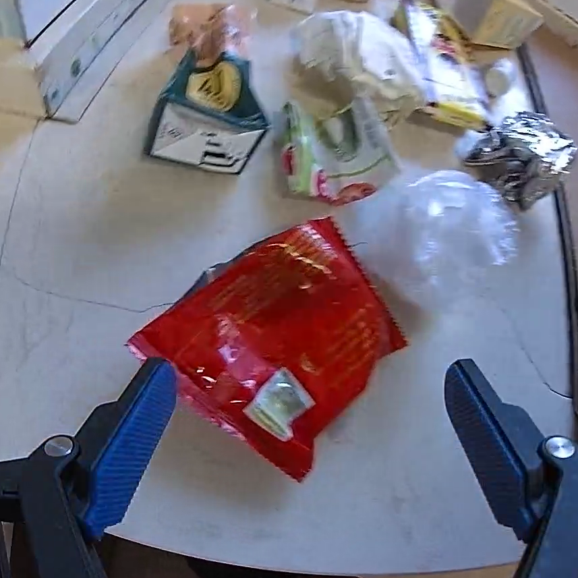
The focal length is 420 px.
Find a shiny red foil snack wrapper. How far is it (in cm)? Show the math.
Location: (268, 334)
Edge pixels: (215, 270), (354, 400)
Size in the image = √((354 − 215)² + (400 − 270)²) = 190 px
Real size ≈ 7.6 cm
Depth = focal length × real size ÷ size in the image = 420 × 7.6 ÷ 190 = 16.8 cm
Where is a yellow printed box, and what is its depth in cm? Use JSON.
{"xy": [450, 74], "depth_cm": 26.6}
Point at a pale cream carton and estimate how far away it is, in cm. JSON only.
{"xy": [491, 9], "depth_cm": 27.8}
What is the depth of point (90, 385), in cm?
14.9
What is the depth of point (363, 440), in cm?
17.1
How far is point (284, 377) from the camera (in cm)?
15.1
